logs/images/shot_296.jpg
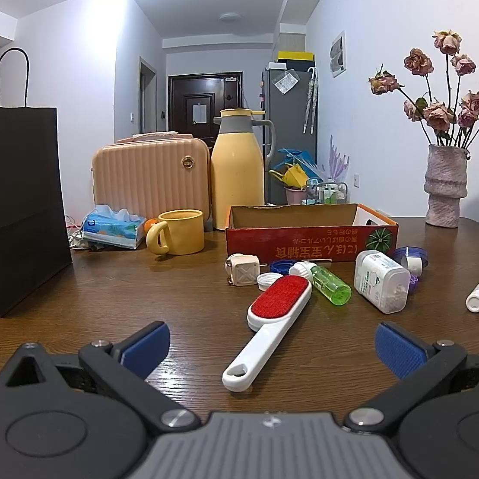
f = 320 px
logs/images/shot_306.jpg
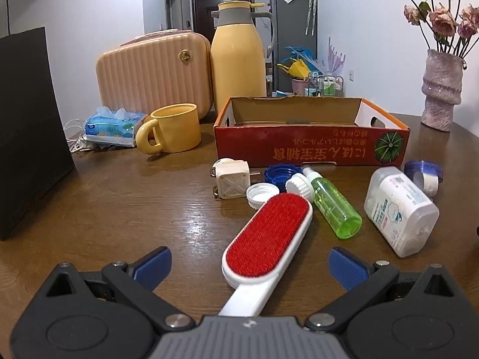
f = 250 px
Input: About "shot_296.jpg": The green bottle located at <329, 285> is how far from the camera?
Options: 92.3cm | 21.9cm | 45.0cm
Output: 45.0cm
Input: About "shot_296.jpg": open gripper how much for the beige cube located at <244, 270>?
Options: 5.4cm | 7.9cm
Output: 5.4cm
